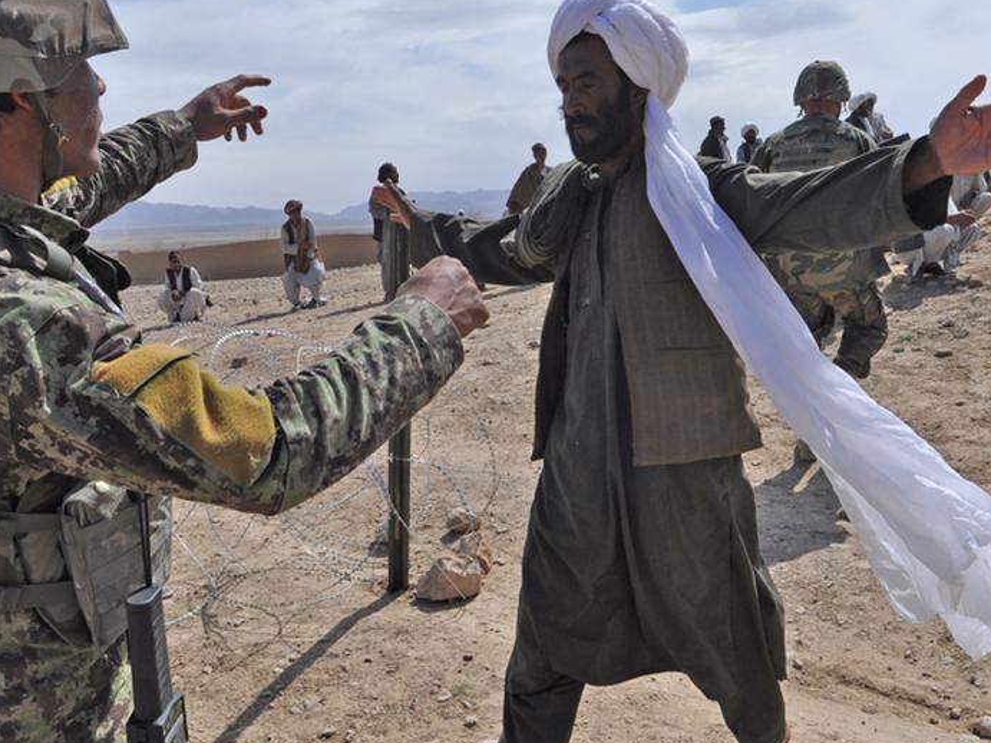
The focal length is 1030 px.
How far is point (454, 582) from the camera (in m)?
4.256
